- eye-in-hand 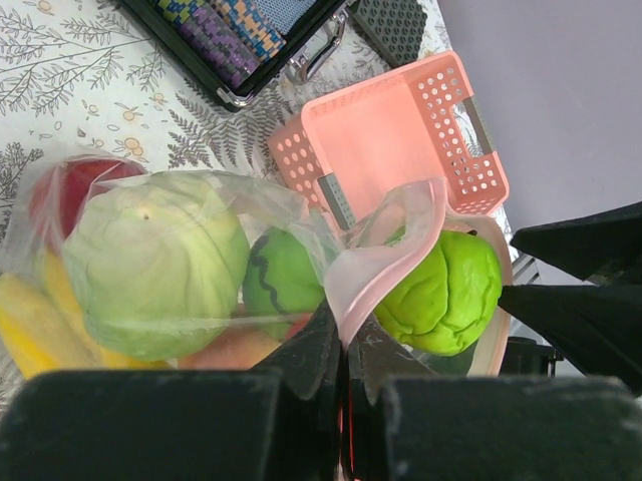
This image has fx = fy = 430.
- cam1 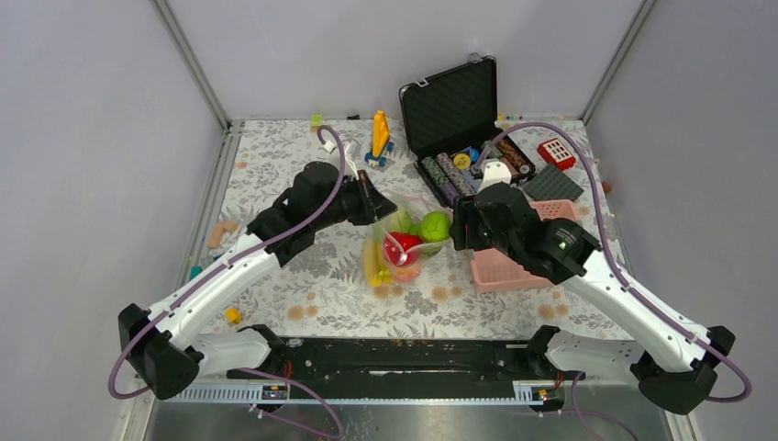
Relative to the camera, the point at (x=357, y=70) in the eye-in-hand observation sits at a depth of 55.4 cm.
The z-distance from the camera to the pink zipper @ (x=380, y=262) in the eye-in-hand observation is 12.6 cm.
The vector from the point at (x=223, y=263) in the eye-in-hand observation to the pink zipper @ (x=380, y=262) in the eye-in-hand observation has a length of 11.0 cm.
